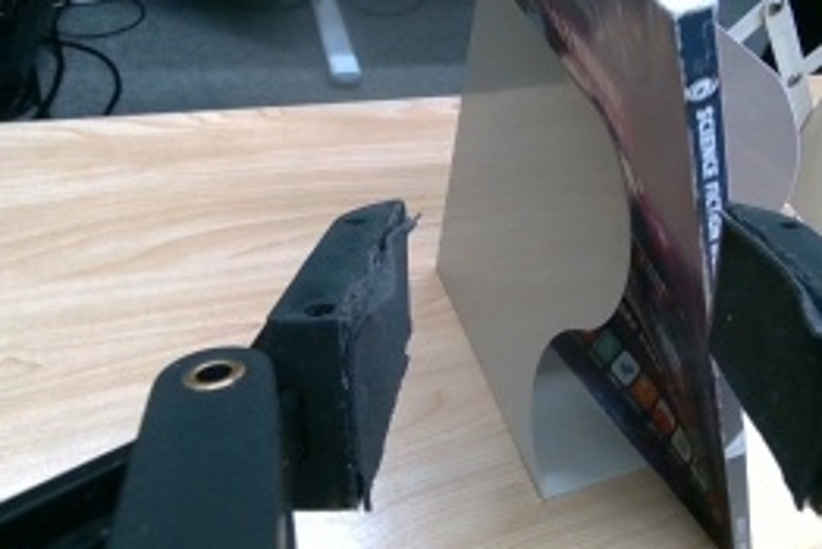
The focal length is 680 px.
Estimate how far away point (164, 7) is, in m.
1.681
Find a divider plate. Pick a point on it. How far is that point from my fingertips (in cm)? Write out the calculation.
Where the fingertips would meet: pixel (554, 262), depth ≈ 11.4 cm
Divider plate: pixel (522, 230), depth ≈ 26.4 cm
Ahead = object depth - fingertip depth = 26.4 - 11.4 = 15.0 cm
Right of the fingertips ≈ 0.0 cm
Down from the fingertips ≈ -0.2 cm
Total distance = √(ahead² + right² + down²) = √(15.0² + 0.0² + (-0.2)²) = 15.0 cm
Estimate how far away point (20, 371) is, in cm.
28.5
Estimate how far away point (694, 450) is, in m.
0.279
